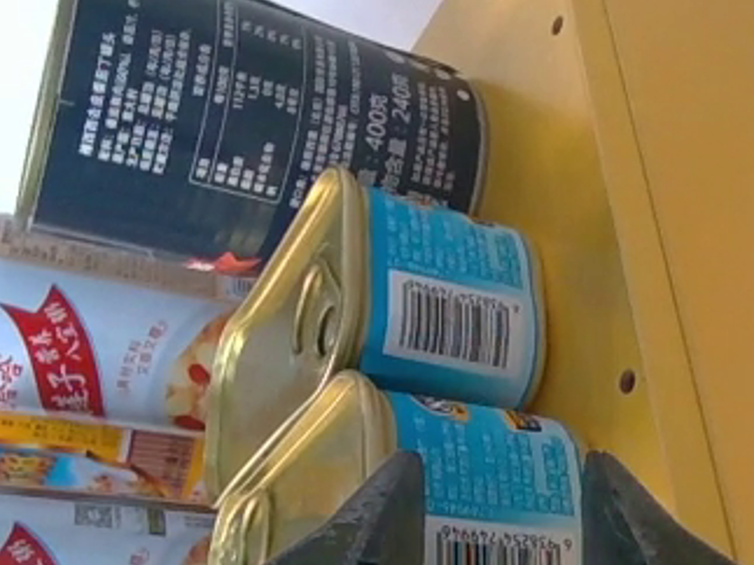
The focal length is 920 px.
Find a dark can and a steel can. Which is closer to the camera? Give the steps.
Dark can: at (194, 101), depth: about 20.8 cm
Steel can: at (393, 288), depth: about 18.6 cm
Depths: 18.6 < 20.8
Answer: steel can
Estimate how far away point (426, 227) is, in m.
0.198
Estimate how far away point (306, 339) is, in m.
0.203
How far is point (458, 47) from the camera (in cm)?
27.8
